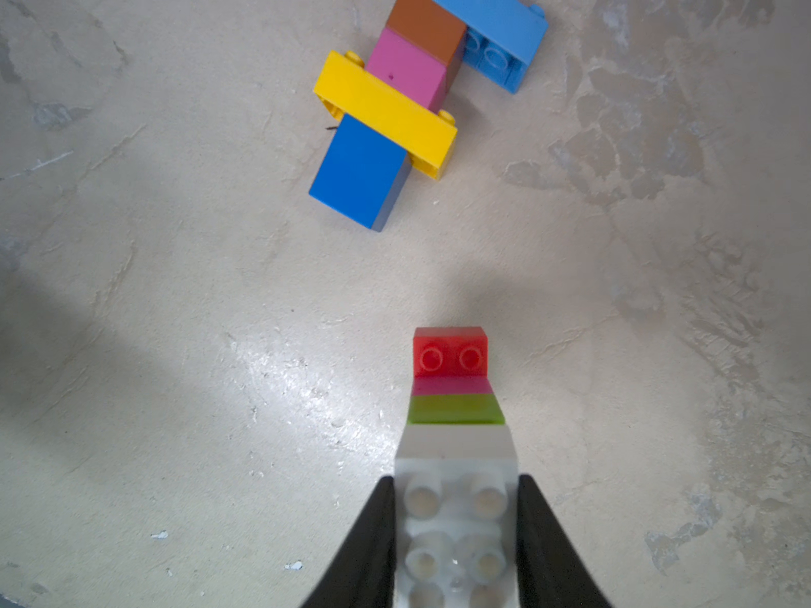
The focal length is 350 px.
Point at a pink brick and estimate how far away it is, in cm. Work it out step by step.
Pixel: (400, 62)
Edges: (398, 90), (423, 51)
Size in the image = sqrt((423 - 398)**2 + (90 - 51)**2) = 46 px
True size ~ 2.0 cm
Depth = focal length * true size / size in the image = 350 * 2.0 / 46 = 15.2 cm
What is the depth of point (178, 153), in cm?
18.3
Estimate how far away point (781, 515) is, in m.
0.238
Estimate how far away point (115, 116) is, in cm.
17.9
